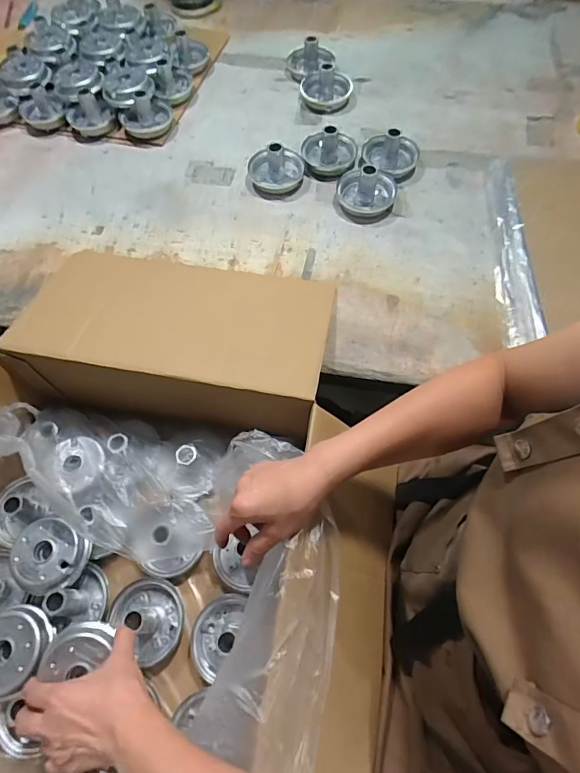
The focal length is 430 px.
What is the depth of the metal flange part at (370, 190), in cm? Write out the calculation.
Edges: (335, 194), (397, 194)
True size: about 9.6 cm
Apparent size = 397 - 335 = 62 px
Distance = focal length * true size / apparent size = 430 * 9.6 / 62 = 66.6 cm
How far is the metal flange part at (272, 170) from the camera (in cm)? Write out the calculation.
Edges: (247, 170), (304, 170)
True size: about 9.4 cm
Apparent size = 304 - 247 = 57 px
Distance = focal length * true size / apparent size = 430 * 9.4 / 57 = 70.9 cm
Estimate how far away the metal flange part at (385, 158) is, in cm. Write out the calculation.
Edges: (363, 143), (416, 167)
True size: about 9.6 cm
Apparent size = sqrt((416 - 363)^2 + (167 - 143)^2) = 58 px
Distance = focal length * true size / apparent size = 430 * 9.6 / 58 = 71.2 cm
